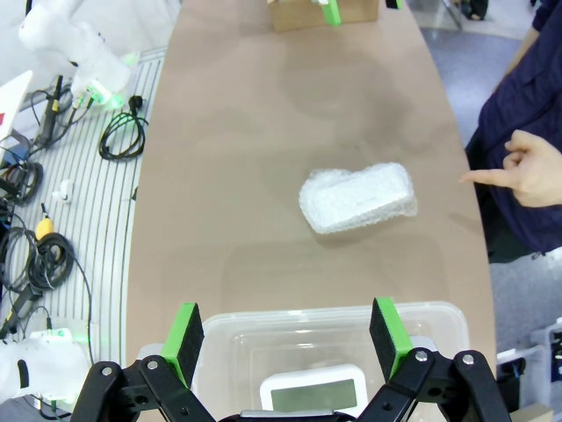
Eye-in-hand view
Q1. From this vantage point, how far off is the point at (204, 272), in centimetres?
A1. Approx. 49.1 cm.

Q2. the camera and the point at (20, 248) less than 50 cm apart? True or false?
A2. False.

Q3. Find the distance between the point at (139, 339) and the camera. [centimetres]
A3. Approx. 46.8 cm.

